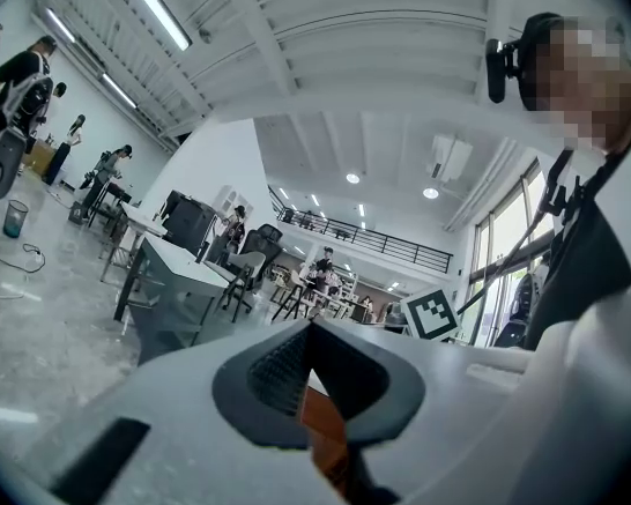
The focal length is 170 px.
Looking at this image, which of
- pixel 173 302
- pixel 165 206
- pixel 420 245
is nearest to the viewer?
pixel 173 302

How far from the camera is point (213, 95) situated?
1.886 metres

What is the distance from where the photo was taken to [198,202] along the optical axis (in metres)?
2.127

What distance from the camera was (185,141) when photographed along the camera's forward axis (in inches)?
76.73

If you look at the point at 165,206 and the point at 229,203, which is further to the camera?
the point at 229,203

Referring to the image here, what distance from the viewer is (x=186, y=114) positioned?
2476 millimetres

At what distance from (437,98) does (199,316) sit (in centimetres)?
276.6

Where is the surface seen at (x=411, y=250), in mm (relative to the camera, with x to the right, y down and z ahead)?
(3603, -31, 6118)

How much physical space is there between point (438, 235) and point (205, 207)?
733.8 centimetres

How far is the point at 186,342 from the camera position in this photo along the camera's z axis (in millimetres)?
1065

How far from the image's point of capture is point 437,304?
19.2 centimetres

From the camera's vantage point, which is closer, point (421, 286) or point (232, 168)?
point (232, 168)

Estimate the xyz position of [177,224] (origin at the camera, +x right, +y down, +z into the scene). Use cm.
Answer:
(-198.6, -35.8, 207.2)

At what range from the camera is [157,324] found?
70.0 centimetres

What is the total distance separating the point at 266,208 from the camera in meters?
5.198

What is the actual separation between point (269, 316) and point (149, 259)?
1.978 metres

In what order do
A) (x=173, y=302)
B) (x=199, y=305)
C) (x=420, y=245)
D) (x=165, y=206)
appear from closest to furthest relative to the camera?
1. (x=173, y=302)
2. (x=199, y=305)
3. (x=165, y=206)
4. (x=420, y=245)

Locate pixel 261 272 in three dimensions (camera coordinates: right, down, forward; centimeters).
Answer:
(-68.9, 26.1, 219.2)

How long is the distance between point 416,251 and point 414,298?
678.8 cm

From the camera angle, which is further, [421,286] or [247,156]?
[421,286]

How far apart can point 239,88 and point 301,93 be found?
42.83 inches

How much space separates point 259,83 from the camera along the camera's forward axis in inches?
61.47

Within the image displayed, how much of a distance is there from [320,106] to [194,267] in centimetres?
190.9
